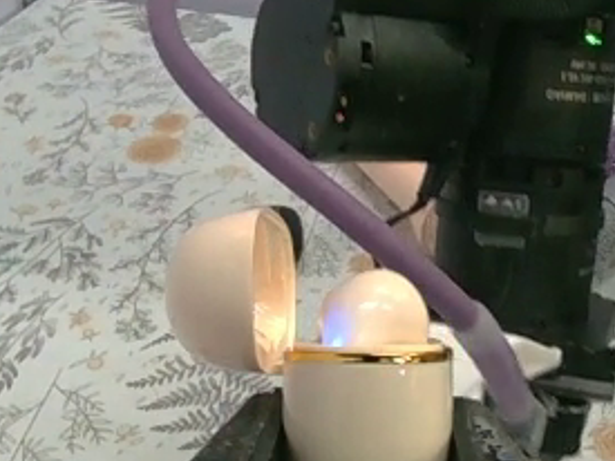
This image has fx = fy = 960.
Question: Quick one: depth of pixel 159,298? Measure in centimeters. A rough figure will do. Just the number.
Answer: 58

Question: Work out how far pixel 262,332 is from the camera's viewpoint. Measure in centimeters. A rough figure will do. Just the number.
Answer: 12

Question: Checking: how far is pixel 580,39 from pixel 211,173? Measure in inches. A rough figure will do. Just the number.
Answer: 17

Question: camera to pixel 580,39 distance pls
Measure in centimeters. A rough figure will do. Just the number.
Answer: 30

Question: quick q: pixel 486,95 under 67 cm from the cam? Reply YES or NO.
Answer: YES.

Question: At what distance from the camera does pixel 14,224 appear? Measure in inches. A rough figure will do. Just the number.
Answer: 26

